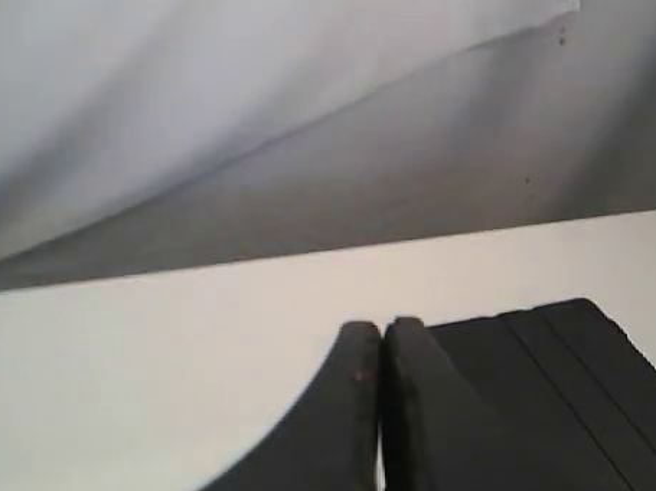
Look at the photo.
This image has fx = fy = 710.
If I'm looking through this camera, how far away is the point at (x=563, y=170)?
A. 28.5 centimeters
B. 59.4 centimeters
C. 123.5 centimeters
C
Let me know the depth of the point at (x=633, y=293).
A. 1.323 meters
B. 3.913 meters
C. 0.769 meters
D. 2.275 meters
C
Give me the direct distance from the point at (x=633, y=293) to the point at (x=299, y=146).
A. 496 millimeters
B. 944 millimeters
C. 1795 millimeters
A
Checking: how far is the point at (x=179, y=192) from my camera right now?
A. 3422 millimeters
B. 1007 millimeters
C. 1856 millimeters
B
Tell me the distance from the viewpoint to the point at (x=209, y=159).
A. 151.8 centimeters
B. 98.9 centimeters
B
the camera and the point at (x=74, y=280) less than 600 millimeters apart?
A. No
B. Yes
A
